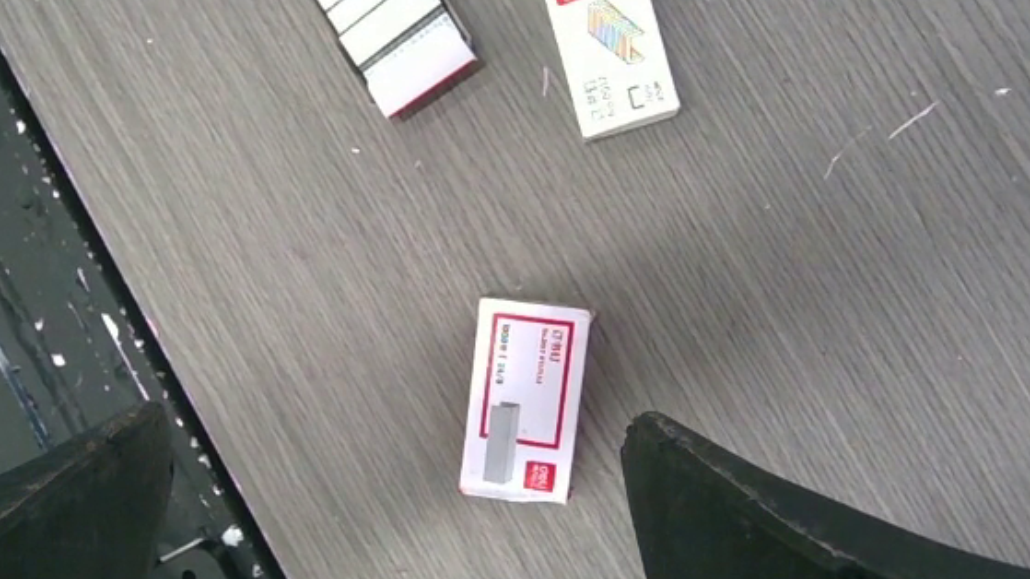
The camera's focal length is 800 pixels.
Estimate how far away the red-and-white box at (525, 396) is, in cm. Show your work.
Actual size ≈ 6.6 cm
Opposite edges: (513, 501), (536, 305)
Size in pixels = √((536 − 513)² + (501 − 305)²) = 197 px
Depth = focal length × actual size ÷ size in pixels = 800 × 6.6 ÷ 197 = 26.8 cm
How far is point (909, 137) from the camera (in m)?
0.24
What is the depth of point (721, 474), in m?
0.11
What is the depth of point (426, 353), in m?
0.29
